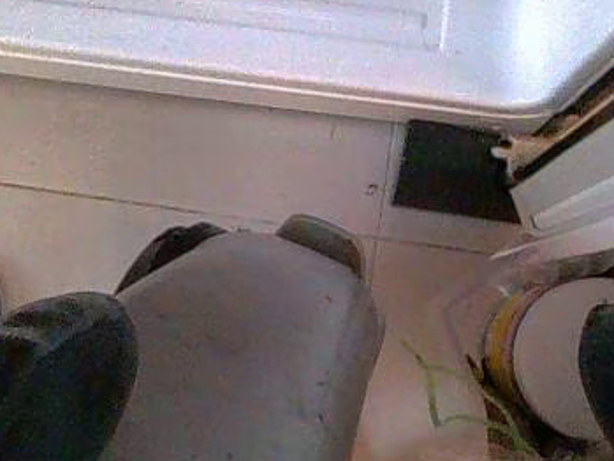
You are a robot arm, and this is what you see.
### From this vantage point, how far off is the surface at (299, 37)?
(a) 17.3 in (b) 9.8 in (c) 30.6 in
a

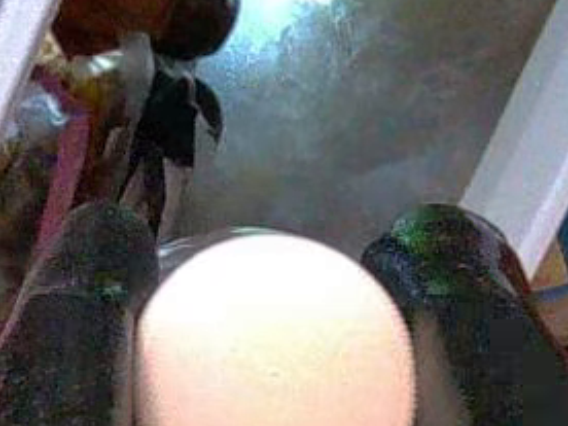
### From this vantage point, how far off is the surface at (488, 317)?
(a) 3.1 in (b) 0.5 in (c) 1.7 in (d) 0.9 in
a

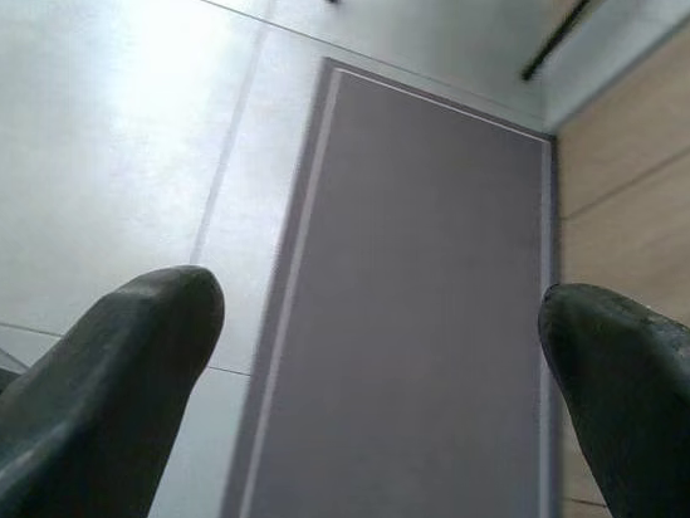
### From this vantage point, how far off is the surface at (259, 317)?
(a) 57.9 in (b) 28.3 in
b

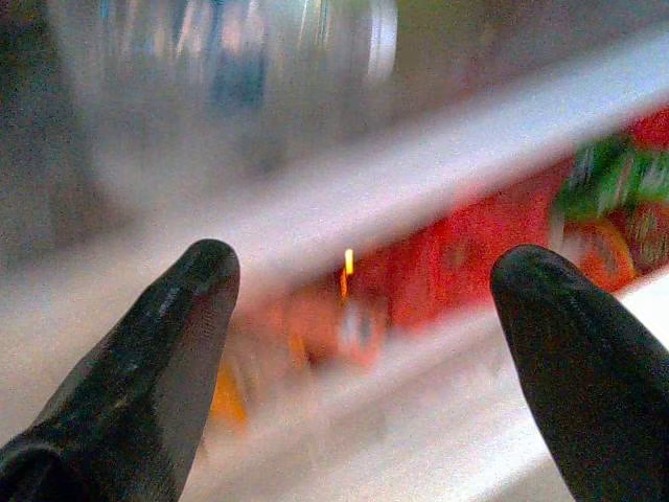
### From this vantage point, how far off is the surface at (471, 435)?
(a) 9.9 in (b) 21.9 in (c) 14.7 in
b

